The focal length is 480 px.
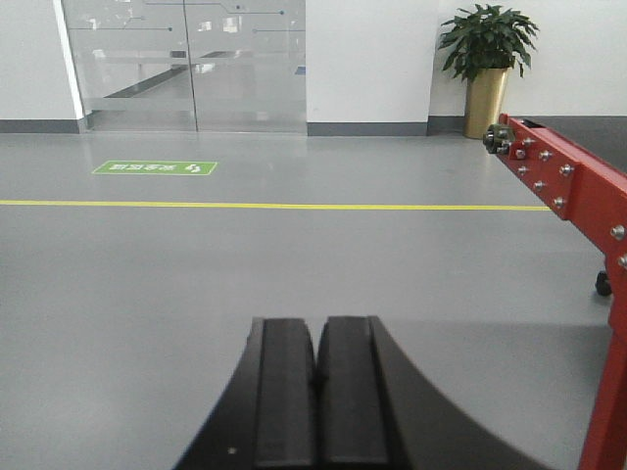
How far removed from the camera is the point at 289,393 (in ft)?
0.362

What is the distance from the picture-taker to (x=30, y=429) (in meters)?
1.251

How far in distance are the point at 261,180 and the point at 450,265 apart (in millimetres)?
1306

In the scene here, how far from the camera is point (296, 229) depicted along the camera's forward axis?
227.1 centimetres

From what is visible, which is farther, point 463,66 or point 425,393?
point 463,66

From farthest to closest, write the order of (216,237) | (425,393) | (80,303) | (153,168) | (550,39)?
1. (550,39)
2. (153,168)
3. (216,237)
4. (80,303)
5. (425,393)

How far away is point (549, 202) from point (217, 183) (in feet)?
7.279

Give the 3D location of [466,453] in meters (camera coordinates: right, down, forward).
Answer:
(0.027, 0.040, 0.086)

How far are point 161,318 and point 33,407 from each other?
0.444 m

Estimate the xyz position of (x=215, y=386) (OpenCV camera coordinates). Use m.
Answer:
(-0.266, 0.462, 1.378)

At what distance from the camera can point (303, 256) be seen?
2046 mm

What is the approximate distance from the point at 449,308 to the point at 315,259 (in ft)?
1.869

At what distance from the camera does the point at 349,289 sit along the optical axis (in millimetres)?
1818

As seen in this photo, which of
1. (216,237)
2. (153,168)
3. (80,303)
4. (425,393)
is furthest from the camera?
(153,168)

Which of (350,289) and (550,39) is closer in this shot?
(350,289)

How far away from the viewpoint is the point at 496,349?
1.515 m

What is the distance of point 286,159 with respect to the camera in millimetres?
3246

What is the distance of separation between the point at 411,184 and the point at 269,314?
1.410 m

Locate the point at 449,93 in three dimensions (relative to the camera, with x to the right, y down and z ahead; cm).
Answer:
(102.5, -93.9, 371.3)

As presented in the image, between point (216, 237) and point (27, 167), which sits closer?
point (216, 237)

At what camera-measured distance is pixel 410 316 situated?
1.665 m

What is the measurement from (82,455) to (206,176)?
1941 mm

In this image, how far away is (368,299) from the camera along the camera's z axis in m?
1.758
